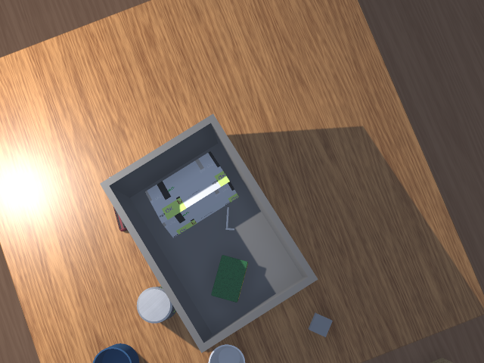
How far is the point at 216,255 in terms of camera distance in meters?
1.597

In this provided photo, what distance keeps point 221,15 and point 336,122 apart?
365 millimetres

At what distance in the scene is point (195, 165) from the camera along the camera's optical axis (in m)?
1.562

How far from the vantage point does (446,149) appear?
2431 millimetres

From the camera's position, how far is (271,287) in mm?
1584

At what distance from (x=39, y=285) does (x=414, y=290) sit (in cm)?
82.6

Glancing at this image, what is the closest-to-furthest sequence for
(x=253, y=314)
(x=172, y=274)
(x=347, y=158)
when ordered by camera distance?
(x=253, y=314), (x=172, y=274), (x=347, y=158)

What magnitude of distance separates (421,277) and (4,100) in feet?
3.356

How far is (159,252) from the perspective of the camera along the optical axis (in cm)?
154.3

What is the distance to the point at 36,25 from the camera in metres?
2.535

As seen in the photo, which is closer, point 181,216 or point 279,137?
point 181,216

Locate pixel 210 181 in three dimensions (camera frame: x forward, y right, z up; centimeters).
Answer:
(152.7, -6.6, 0.1)

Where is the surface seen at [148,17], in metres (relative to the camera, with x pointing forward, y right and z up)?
(1.677, -0.217, 0.380)

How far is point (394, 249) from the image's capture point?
5.214 ft

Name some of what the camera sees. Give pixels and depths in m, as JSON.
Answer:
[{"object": "box", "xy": [191, 194], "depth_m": 1.523}, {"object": "sponge", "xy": [229, 278], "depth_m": 1.554}]

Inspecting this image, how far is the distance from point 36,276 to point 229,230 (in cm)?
44.2

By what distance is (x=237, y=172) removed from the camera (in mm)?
1605
